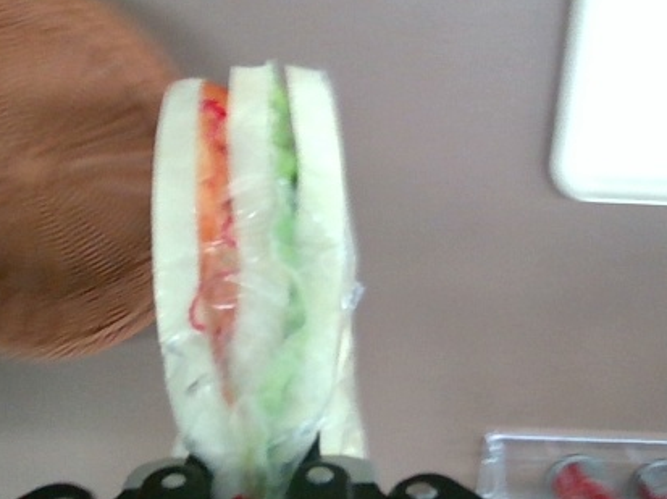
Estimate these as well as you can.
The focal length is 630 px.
i need the depth for pixel column 582, row 417
1. 58.0 cm
2. 35.4 cm
1.
How far is pixel column 582, row 417 to pixel column 566, row 159?
1. 48.0 cm
2. 24.8 cm
2.
Range to pixel column 278, row 391?
1. 19.2 cm
2. 27.0 cm
3. 13.7 cm
3.
Order pixel column 238, row 228 and pixel column 162, row 123 by distance to the camera: which is closest?
1. pixel column 238, row 228
2. pixel column 162, row 123
1.
depth from camera for pixel column 496, row 52
1. 46.8 cm
2. 75.9 cm
1.
